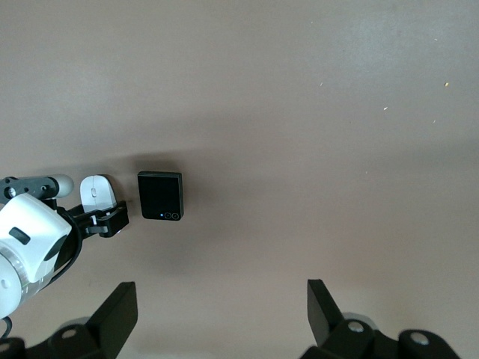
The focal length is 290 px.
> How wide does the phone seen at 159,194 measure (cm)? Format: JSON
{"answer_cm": 7.5}
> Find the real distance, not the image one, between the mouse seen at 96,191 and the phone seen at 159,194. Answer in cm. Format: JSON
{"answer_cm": 11.0}
